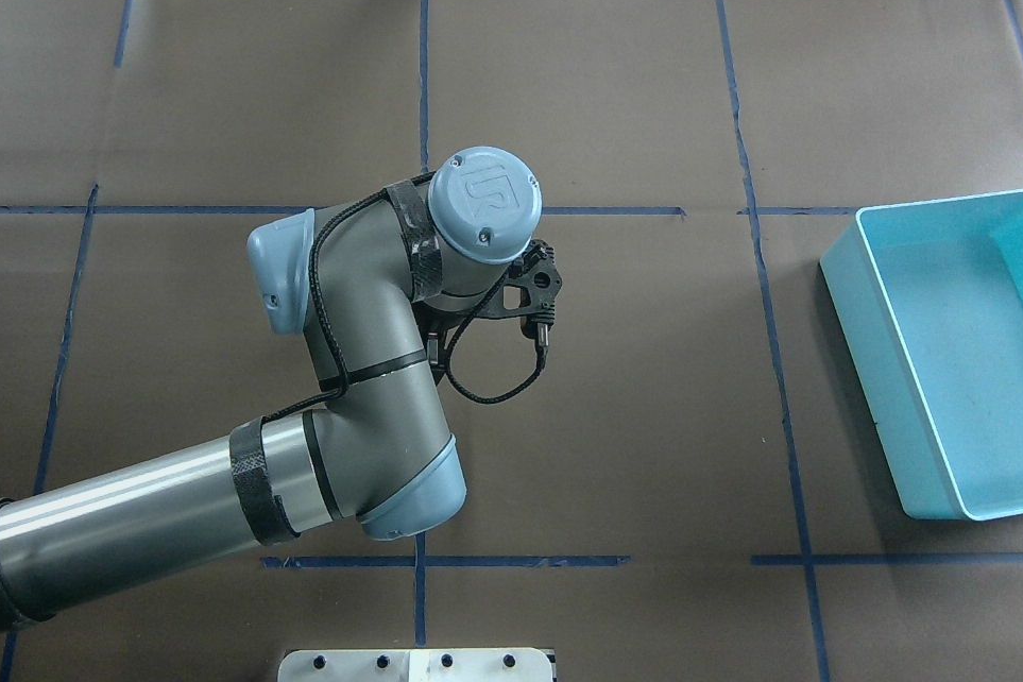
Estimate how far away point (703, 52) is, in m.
0.985
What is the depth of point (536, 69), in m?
0.975
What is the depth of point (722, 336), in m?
0.850
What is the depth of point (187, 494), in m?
0.456
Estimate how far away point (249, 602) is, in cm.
73.9
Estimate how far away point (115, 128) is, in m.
0.936
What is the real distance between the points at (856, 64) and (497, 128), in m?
0.487
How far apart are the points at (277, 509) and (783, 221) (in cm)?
71.2
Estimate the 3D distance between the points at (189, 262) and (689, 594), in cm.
65.5
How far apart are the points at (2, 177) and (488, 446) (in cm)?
67.0
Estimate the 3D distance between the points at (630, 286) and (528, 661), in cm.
41.5
